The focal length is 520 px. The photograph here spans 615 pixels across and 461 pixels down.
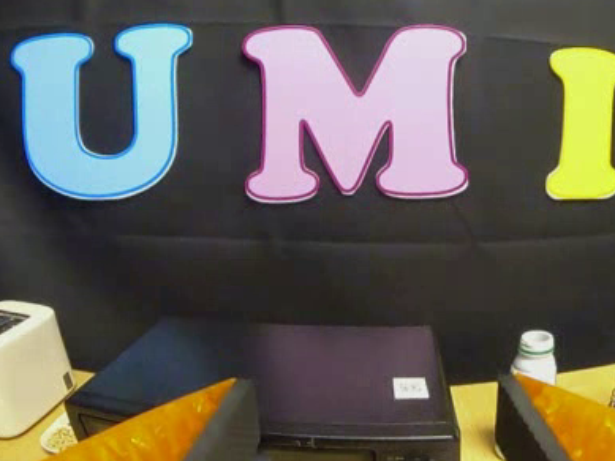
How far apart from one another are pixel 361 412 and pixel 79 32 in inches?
32.37

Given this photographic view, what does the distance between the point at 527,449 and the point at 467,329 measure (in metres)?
0.810

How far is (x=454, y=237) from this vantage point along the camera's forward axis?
858 mm

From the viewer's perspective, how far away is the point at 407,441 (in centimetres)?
35.2

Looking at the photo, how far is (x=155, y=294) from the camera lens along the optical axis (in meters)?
0.861

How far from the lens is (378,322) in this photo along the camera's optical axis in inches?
34.23

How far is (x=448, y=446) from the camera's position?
13.86 inches

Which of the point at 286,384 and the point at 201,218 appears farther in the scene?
the point at 201,218

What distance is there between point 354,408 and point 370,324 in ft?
1.570

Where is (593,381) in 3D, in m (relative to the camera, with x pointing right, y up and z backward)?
(0.422, -0.281, -0.678)

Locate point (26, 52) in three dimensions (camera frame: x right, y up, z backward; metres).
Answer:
(-0.529, 0.344, -0.795)

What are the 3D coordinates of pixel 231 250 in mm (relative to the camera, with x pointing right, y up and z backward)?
(-125, -39, -848)

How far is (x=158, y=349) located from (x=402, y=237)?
1.552 feet

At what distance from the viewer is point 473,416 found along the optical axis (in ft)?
2.124

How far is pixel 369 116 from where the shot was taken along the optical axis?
2.693 ft

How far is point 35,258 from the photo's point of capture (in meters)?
0.847

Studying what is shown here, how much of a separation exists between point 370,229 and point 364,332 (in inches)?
12.70

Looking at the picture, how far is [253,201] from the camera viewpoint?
0.842 m

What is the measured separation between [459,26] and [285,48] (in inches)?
12.12
